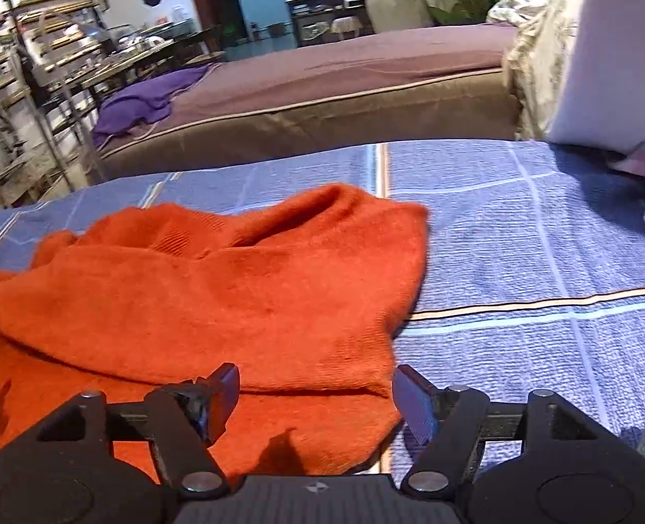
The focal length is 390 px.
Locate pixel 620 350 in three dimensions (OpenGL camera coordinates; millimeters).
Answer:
(212, -60, -208)

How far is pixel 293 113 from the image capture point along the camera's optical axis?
2.816 feet

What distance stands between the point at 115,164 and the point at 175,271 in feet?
2.57

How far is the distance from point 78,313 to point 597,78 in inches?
19.76

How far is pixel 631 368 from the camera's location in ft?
0.64

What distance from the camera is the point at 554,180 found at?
1.108ft

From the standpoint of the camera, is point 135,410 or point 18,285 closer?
point 135,410

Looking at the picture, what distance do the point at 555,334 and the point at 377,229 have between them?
161 millimetres

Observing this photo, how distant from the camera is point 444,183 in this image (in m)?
0.37

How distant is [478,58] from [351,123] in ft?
1.30

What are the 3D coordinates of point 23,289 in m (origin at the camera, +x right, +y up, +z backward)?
(-0.303, -0.025, -0.304)

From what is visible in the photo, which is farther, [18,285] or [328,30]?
[328,30]

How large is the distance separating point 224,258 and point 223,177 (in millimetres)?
213

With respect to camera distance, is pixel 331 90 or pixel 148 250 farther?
pixel 331 90

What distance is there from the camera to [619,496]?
0.131 ft

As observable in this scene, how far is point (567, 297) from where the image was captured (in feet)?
0.83

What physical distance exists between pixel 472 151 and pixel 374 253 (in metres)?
0.21

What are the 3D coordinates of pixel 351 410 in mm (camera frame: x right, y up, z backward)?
(18, -89, -219)

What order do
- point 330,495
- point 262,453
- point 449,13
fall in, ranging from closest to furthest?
1. point 330,495
2. point 262,453
3. point 449,13

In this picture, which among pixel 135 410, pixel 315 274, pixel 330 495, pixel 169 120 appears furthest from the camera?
pixel 169 120

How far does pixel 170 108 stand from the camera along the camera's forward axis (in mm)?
940

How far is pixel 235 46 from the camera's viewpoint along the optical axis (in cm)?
452.4

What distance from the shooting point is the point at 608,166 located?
322 millimetres
